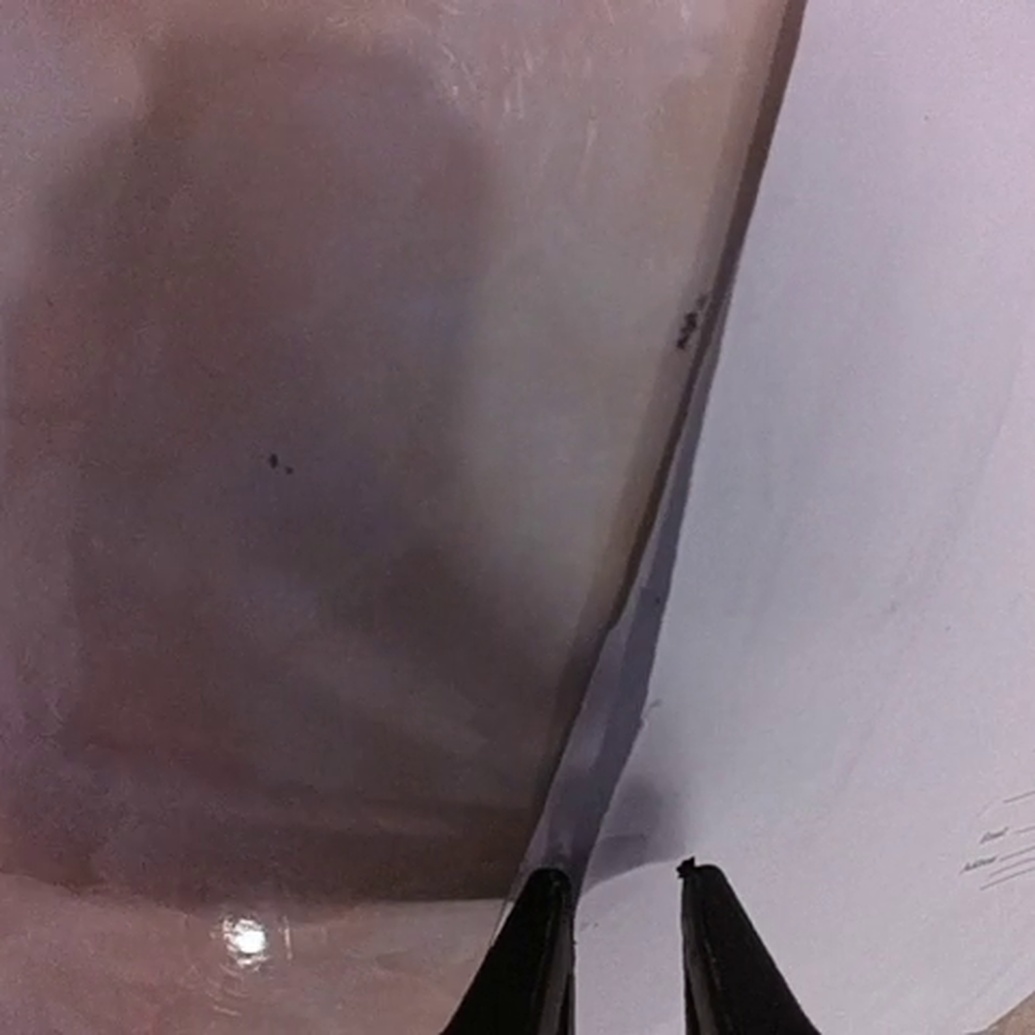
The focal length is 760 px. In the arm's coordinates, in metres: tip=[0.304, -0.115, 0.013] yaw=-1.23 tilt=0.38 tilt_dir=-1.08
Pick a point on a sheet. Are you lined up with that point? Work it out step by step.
Sheet: pixel (990, 507)
Where the gripper would land: (609, 865)
Gap right in the image ≈ 0.058 m
Gap up in the image ≈ 0.045 m
Image right, in the arm's axes = (cos(yaw), sin(yaw)) = (cos(-1.23), sin(-1.23)) = (0.334, -0.942)
Image up, in the arm's axes = (-sin(yaw), cos(yaw)) = (0.942, 0.334)
Move = gap right × image right + gap up × image up = 0.058 × (0.334, -0.942) + 0.045 × (0.942, 0.334) = (0.062, -0.040) m
New position = tip + move = (0.304, -0.115) + (0.062, -0.040) = (0.366, -0.155) m
Length of the move = √(0.062² + (-0.040)²) = 0.074 m
Lined up (within 0.02 m)? 0.074 ≥ 0.02, so no
